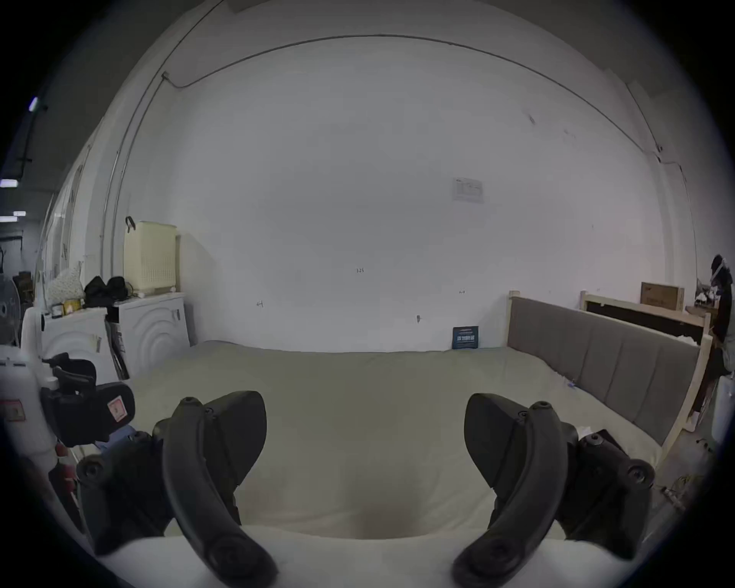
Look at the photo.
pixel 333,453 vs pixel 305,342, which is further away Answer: Pixel 305,342, I'd say.
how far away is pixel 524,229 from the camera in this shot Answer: 118.7 centimeters.
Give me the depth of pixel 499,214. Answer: About 118.5 centimeters.
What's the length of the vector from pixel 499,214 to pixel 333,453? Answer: Roughly 150.6 centimeters in a straight line.
